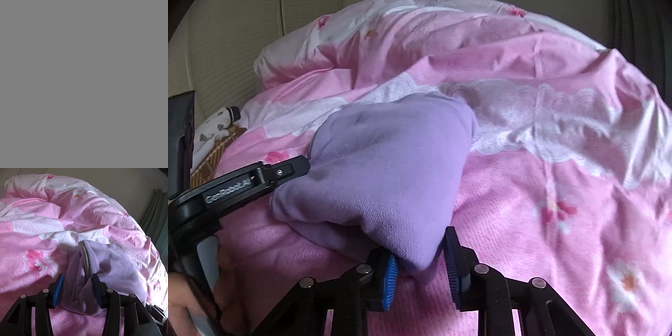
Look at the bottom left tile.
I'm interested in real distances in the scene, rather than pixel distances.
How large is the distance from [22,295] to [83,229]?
24.5cm

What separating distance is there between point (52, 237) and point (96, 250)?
110 mm

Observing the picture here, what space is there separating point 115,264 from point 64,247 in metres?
0.126

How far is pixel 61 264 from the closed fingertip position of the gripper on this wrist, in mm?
41

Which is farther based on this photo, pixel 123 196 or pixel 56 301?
pixel 123 196

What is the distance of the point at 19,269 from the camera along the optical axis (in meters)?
0.088

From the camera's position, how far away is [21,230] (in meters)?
0.156

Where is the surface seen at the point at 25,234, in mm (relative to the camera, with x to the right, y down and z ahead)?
(-139, -44, 152)

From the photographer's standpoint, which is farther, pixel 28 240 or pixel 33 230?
pixel 33 230

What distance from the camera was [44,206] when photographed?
0.269 m

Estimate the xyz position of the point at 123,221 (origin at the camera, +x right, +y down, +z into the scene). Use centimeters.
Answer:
(20.1, -15.7, 34.9)

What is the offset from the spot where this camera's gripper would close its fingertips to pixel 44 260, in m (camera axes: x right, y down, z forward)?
(-0.060, -0.025, 0.002)

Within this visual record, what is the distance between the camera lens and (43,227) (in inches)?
7.94

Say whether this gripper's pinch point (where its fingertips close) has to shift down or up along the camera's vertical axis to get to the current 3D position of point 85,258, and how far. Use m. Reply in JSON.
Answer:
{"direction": "up", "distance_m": 0.030}

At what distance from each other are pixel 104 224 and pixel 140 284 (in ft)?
0.914

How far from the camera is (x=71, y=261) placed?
0.143 metres

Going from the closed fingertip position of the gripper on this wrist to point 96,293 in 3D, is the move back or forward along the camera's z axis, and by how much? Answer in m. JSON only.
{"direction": "back", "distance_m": 0.043}

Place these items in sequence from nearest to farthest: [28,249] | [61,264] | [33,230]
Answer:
[28,249] < [61,264] < [33,230]

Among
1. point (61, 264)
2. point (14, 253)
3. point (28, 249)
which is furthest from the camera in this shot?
point (61, 264)

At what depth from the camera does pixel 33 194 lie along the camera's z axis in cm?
27.4

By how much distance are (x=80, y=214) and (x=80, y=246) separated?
0.757ft

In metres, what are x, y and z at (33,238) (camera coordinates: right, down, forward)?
(-0.111, -0.031, 0.148)

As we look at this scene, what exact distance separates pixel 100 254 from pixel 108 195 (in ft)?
6.987

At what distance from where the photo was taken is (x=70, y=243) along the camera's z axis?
0.214 meters

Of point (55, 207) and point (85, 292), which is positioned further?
point (55, 207)

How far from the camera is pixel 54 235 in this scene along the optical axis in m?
0.190

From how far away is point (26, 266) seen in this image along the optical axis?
99 mm
